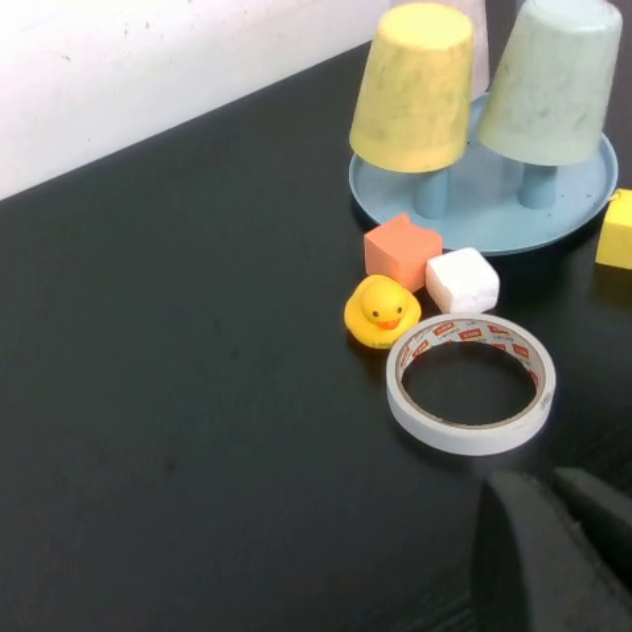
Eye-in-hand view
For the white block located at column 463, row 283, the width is 4.4 cm.
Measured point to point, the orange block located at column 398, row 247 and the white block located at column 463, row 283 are 4.7 cm apart.
